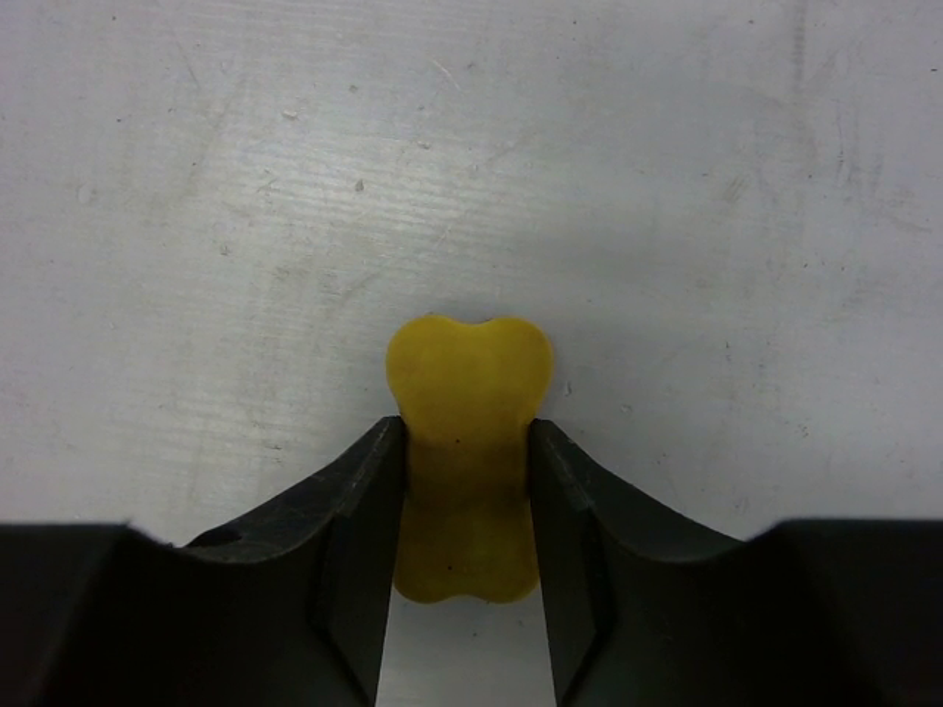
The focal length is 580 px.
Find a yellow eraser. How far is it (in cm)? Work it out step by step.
Pixel: (469, 383)
Edge pixels: (469, 324), (469, 594)
Apparent size = 594 - 324 = 270 px
True size ~ 6.7 cm
Depth = focal length * true size / apparent size = 580 * 6.7 / 270 = 14.4 cm
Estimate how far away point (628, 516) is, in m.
0.083
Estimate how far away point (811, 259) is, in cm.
15.6
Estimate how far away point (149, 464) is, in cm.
15.9
